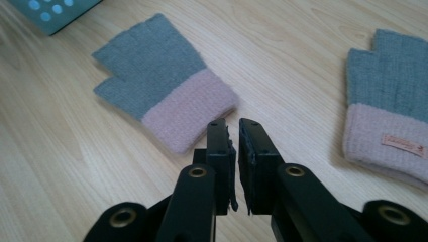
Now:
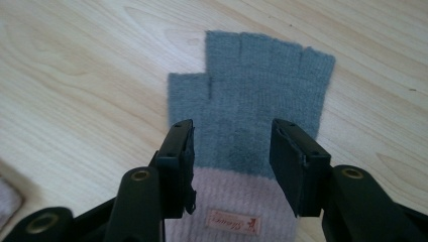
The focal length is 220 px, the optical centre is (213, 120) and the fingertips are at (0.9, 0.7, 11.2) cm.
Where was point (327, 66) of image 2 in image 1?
out of view
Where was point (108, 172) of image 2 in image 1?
[294, 103]
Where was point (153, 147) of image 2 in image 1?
[329, 95]
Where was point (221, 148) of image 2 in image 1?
[389, 100]
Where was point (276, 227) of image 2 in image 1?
out of view
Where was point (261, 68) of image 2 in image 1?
[418, 58]
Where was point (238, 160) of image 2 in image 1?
[405, 109]
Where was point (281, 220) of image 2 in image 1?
out of view
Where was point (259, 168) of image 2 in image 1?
[423, 117]
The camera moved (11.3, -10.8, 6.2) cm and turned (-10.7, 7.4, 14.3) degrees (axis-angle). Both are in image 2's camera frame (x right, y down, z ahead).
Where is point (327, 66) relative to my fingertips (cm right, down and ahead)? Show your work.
Match in image 1: out of view, so can't triangulate
Depth by eye ≈ 15.9 cm
Right of the camera = (x - centre x) · depth / focal length = (327 - 213) · 15.9 / 220 = 8.2 cm
Down from the camera = (y - centre y) · depth / focal length = (66 - 120) · 15.9 / 220 = -3.9 cm
From the fingertips = (right, down, depth) - fingertips = (8.2, -3.9, 15.9) - (0.9, 0.7, 11.2) = (7.3, -4.6, 4.7) cm
Between the fingers? no
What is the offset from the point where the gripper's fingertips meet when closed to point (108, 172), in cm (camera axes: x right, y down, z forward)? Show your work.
Match in image 1: (294, 103)
Lens distortion: small
With the camera's turn undone = (294, 103) rotated by (10.7, -7.4, -14.3) degrees = (254, 46)
Disparity in x = 254 - 108 = 146 px
Pixels from centre = 254 - 213 = 41 px
Depth = (focal length · move right - pixels from centre · move ahead) / disparity = (220 · 11.3 - 41 · 6.2) / 146 = (2486 - 254.2) / 146 = 2231.8 / 146 = 15.3 cm
Right of the camera = (x - centre x) · depth / focal length = (108 - 213) · 15.3 / 220 = -7.3 cm
Down from the camera = (y - centre y) · depth / focal length = (172 - 120) · 15.3 / 220 = 3.6 cm
From the fingertips = (right, down, depth) - fingertips = (-7.3, 3.6, 15.3) - (0.9, 0.7, 11.2) = (-8.2, 2.9, 4.1) cm
Between the fingers? no
